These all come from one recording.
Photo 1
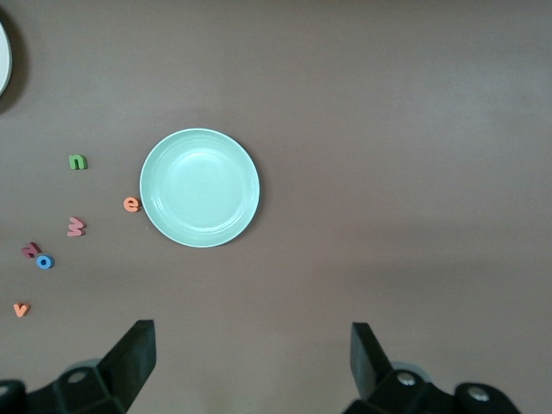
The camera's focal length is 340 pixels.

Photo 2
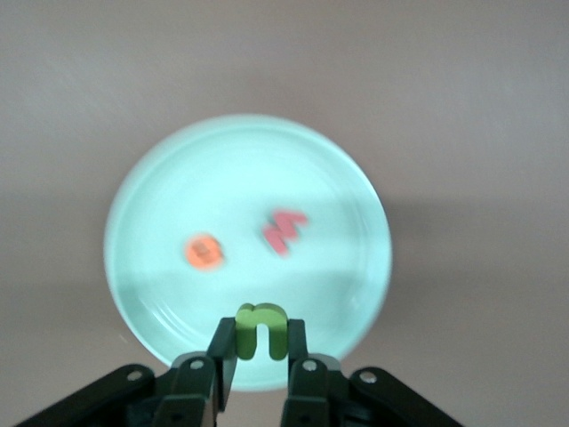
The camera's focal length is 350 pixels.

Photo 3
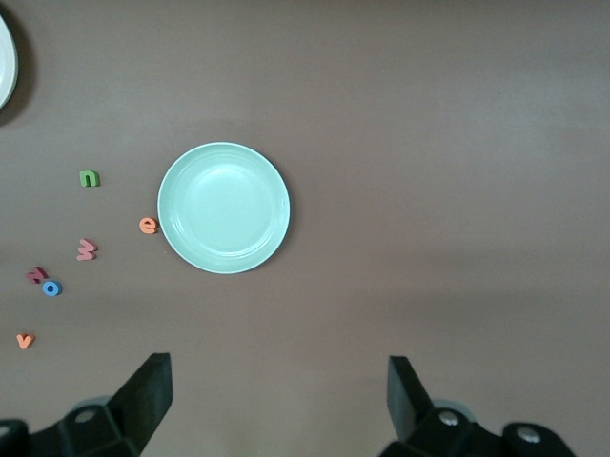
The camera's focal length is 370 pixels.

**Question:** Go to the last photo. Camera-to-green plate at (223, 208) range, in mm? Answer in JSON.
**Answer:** {"answer_mm": 575}

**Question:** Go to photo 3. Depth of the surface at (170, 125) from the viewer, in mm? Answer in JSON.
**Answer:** {"answer_mm": 558}

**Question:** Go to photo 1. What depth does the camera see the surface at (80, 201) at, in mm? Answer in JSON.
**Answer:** {"answer_mm": 582}

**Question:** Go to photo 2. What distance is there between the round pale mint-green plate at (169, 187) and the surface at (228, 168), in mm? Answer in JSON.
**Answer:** {"answer_mm": 43}

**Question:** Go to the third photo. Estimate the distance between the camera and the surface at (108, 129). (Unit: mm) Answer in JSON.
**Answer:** {"answer_mm": 559}

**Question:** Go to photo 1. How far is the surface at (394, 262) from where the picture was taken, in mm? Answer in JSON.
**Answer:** {"answer_mm": 602}

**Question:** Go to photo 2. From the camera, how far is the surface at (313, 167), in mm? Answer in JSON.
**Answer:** {"answer_mm": 249}

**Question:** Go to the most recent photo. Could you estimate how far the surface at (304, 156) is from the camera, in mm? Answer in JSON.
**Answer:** {"answer_mm": 566}

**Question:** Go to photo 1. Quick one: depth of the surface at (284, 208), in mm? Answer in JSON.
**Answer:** {"answer_mm": 584}

